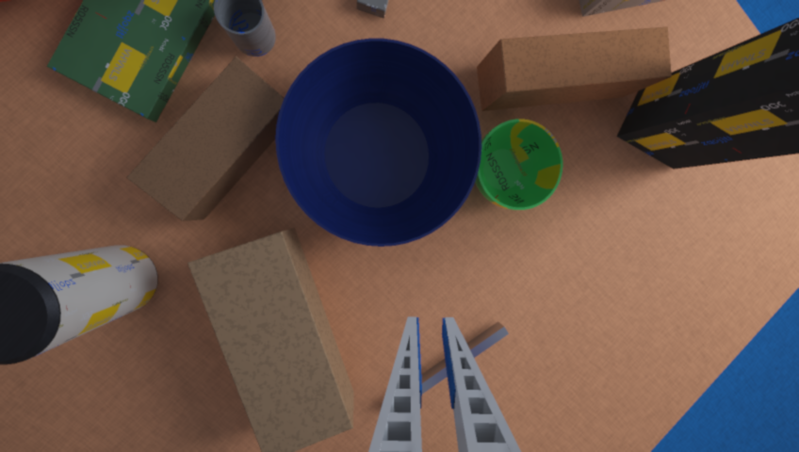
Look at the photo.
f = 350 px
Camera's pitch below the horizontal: 82 deg
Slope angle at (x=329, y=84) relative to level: 63 deg
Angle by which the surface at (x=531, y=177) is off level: 47 deg
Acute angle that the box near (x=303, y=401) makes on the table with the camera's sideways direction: 72 deg
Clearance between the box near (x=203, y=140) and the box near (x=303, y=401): 36 millimeters
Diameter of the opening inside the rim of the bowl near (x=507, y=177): 83 millimeters
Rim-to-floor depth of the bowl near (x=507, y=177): 41 millimeters
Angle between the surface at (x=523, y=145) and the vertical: 42 deg
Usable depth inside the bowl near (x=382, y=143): 65 millimeters
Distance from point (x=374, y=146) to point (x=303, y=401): 250 millimeters
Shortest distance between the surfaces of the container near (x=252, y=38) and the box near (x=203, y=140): 19 millimeters
